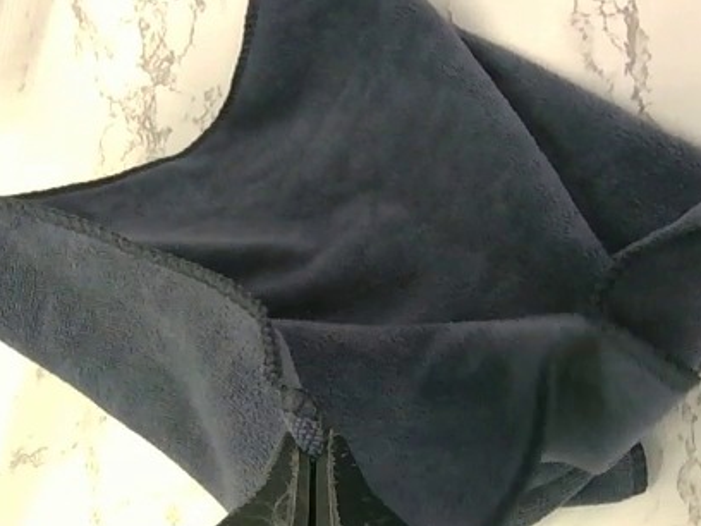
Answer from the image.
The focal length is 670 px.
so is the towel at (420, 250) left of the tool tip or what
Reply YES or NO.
NO
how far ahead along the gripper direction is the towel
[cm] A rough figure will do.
Roughly 13 centimeters
